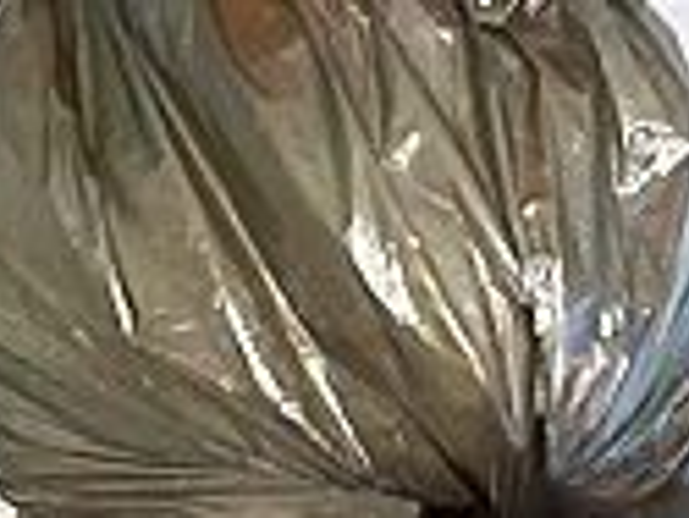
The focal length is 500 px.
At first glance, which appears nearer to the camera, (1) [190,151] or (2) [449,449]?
(2) [449,449]

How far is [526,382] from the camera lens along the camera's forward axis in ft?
0.379

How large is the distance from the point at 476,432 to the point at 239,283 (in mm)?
72

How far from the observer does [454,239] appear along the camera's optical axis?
11.9cm

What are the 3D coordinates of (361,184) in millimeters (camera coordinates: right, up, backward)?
(4, 18, -124)

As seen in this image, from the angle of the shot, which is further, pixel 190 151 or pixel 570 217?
pixel 190 151

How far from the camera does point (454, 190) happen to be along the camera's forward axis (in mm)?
120

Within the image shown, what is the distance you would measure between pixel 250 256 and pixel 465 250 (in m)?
0.057

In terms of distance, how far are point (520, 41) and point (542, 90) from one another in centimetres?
1.7

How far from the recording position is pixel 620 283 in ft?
0.399

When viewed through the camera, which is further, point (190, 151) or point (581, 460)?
point (190, 151)

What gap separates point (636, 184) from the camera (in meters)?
0.125

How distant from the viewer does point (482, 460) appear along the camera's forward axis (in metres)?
0.118

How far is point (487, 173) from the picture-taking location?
121mm

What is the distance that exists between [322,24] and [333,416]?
101 millimetres

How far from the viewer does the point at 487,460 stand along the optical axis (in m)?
0.118

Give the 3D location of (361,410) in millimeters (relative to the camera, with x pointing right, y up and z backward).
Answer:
(4, -39, -127)

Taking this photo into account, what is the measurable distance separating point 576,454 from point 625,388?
21 millimetres

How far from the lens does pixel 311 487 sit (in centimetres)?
13.6

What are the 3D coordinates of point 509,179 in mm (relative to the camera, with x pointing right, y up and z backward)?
(41, 20, -120)

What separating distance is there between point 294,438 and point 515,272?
0.233ft
